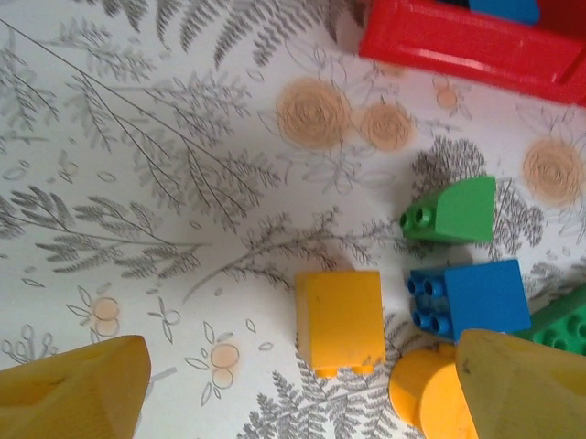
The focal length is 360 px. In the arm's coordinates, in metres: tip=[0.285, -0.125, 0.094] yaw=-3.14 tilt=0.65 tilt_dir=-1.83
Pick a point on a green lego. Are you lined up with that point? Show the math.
Green lego: at (558, 328)
Where the gripper would land if lowered vertically: (270, 320)
Gap right in the image: about 0.141 m
Gap up in the image: about -0.007 m
Image right, in the arm's axes = (cos(yaw), sin(yaw)) = (cos(-3.14), sin(-3.14)) = (-1.000, -0.002)
Image up, in the arm's axes = (-sin(yaw), cos(yaw)) = (0.002, -1.000)
Move = gap right * image right + gap up * image up = 0.141 * (-1.000, -0.002) + (-0.007) * (0.002, -1.000) = (-0.141, 0.007) m
Goal = tip + move = (0.285, -0.125) + (-0.141, 0.007) = (0.144, -0.118) m
Distance to move = sqrt((-0.141)^2 + 0.007^2) = 0.141 m
Lined up (within 0.02 m)? 0.141 >= 0.02, so no
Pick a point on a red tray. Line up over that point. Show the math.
Red tray: at (434, 36)
Where the gripper would land if lowered vertically: (270, 320)
Gap right in the image: about 0.071 m
Gap up in the image: about 0.129 m
Image right, in the arm's axes = (cos(yaw), sin(yaw)) = (cos(-3.14), sin(-3.14)) = (-1.000, -0.002)
Image up, in the arm's axes = (-sin(yaw), cos(yaw)) = (0.002, -1.000)
Move = gap right * image right + gap up * image up = 0.071 * (-1.000, -0.002) + 0.129 * (0.002, -1.000) = (-0.071, -0.129) m
Goal = tip + move = (0.285, -0.125) + (-0.071, -0.129) = (0.214, -0.254) m
Distance to move = sqrt((-0.071)^2 + (-0.129)^2) = 0.147 m
Lined up already (within 0.02 m)? 0.147 >= 0.02, so no
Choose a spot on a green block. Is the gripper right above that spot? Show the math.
Green block: at (454, 215)
Where the gripper would land if lowered vertically: (270, 320)
Gap right in the image: about 0.080 m
Gap up in the image: about 0.046 m
Image right, in the arm's axes = (cos(yaw), sin(yaw)) = (cos(-3.14), sin(-3.14)) = (-1.000, -0.002)
Image up, in the arm's axes = (-sin(yaw), cos(yaw)) = (0.002, -1.000)
Move = gap right * image right + gap up * image up = 0.080 * (-1.000, -0.002) + 0.046 * (0.002, -1.000) = (-0.080, -0.046) m
Goal = tip + move = (0.285, -0.125) + (-0.080, -0.046) = (0.205, -0.171) m
Distance to move = sqrt((-0.080)^2 + (-0.046)^2) = 0.092 m
Lined up (within 0.02 m)? 0.092 >= 0.02, so no
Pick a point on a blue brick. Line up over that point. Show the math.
Blue brick: at (481, 296)
Where the gripper would land if lowered vertically: (270, 320)
Gap right in the image: about 0.090 m
Gap up in the image: about 0.010 m
Image right, in the arm's axes = (cos(yaw), sin(yaw)) = (cos(-3.14), sin(-3.14)) = (-1.000, -0.002)
Image up, in the arm's axes = (-sin(yaw), cos(yaw)) = (0.002, -1.000)
Move = gap right * image right + gap up * image up = 0.090 * (-1.000, -0.002) + 0.010 * (0.002, -1.000) = (-0.090, -0.010) m
Goal = tip + move = (0.285, -0.125) + (-0.090, -0.010) = (0.195, -0.135) m
Distance to move = sqrt((-0.090)^2 + (-0.010)^2) = 0.091 m
Lined up already (within 0.02 m)? 0.091 >= 0.02, so no
